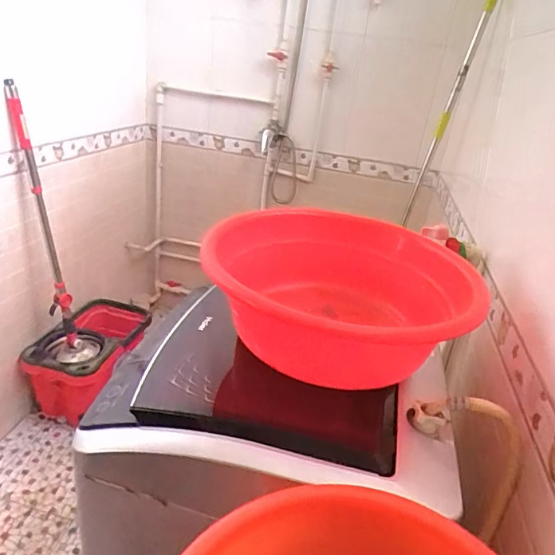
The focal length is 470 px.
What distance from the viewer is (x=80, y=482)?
2.021ft

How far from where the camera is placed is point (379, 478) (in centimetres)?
53.1

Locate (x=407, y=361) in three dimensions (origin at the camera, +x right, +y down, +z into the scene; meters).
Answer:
(0.158, 0.103, 0.569)

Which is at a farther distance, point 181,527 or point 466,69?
point 466,69

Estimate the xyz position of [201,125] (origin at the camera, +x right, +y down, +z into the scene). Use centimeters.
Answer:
(-32.9, -65.6, 201.9)

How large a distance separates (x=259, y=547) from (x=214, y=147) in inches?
70.87

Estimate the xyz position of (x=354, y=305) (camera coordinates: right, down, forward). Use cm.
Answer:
(14.0, 5.2, 85.2)

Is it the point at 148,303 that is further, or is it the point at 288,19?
the point at 148,303

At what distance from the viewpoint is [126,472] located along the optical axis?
593mm

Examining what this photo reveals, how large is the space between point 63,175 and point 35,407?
2.731ft

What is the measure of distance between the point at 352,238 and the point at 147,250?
156.0 centimetres

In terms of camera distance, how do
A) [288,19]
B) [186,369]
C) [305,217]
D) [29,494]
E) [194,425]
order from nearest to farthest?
[194,425]
[186,369]
[305,217]
[29,494]
[288,19]

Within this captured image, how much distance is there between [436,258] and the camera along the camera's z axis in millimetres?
797

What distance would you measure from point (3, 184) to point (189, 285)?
1.105 m

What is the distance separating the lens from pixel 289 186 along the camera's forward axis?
2022 millimetres

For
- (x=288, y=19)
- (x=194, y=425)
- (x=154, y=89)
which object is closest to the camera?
(x=194, y=425)

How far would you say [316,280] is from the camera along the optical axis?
84.5cm

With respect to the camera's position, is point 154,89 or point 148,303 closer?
point 154,89

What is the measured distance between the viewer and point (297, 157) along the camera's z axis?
1.963 m

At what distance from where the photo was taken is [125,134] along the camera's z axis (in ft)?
6.395

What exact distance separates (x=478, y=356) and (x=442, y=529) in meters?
0.483

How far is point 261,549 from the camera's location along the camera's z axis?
1.657ft

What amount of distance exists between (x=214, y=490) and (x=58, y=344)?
1.303m
